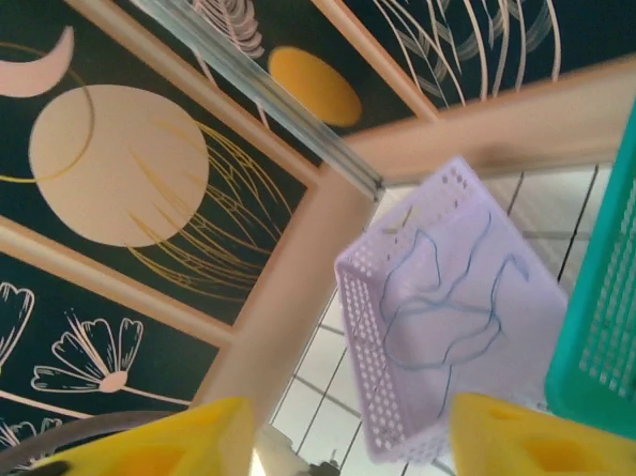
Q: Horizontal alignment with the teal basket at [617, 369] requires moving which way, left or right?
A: right
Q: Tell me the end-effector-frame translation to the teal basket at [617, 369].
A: right by 22.7 cm, down by 16.5 cm, forward by 20.6 cm
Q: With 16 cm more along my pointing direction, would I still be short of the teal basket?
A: yes
